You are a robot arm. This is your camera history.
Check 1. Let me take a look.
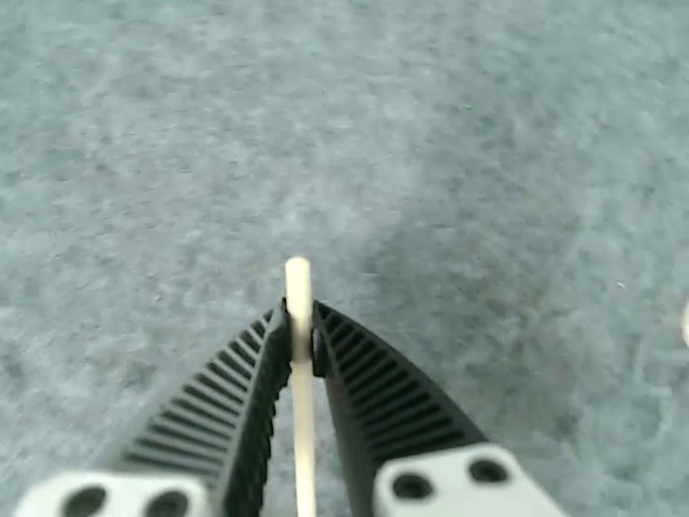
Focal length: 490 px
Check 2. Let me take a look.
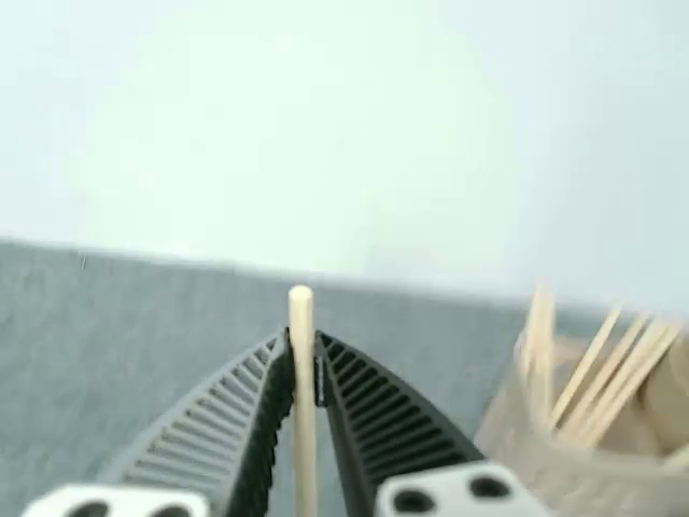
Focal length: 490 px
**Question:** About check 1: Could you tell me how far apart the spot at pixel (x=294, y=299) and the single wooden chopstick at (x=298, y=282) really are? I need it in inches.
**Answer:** 0.2

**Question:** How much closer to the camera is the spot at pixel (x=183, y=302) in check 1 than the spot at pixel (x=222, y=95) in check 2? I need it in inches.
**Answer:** 8.0

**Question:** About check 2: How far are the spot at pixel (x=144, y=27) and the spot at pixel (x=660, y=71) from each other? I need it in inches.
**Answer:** 16.2

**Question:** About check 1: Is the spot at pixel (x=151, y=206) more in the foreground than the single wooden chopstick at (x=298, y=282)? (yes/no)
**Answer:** No.

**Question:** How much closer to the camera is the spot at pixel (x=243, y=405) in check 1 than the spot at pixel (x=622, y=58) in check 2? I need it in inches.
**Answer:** 11.8

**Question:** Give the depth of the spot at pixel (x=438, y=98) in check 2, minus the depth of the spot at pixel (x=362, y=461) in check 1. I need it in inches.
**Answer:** 13.4

